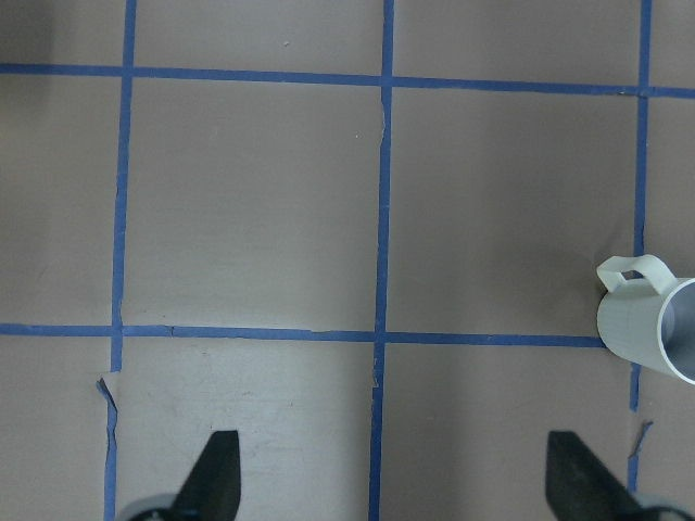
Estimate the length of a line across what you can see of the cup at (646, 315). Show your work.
Actual span: about 9.1 cm
Opposite edges: (646, 255), (646, 366)
Apparent span = 366 - 255 = 111 px
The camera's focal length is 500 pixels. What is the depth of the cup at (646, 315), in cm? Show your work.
Depth = focal length * actual span / apparent span = 500 * 9.1 / 111 = 41.0 cm
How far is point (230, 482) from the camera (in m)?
0.135
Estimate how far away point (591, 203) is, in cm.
47.3
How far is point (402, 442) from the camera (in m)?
0.465
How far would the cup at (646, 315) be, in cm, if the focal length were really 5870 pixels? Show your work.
Depth = focal length * actual span / apparent span = 5870 * 9.1 / 111 = 481.2 cm
